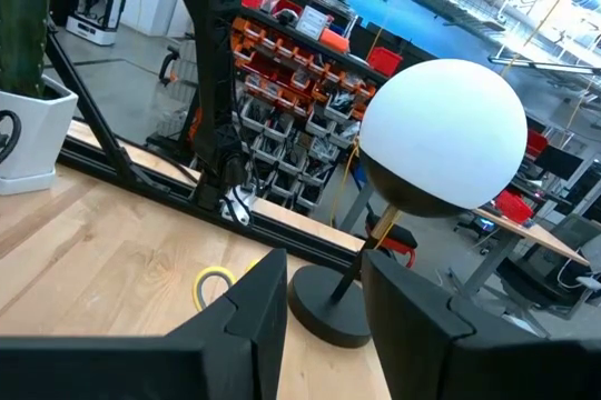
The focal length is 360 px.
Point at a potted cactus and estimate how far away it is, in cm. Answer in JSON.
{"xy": [2, 82], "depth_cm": 44.0}
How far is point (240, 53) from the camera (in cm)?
212.3
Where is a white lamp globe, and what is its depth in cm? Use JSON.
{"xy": [443, 129], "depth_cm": 39.7}
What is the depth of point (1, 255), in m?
0.40
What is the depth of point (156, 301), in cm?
43.5
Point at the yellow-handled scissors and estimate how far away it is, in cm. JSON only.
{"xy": [213, 271], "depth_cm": 52.9}
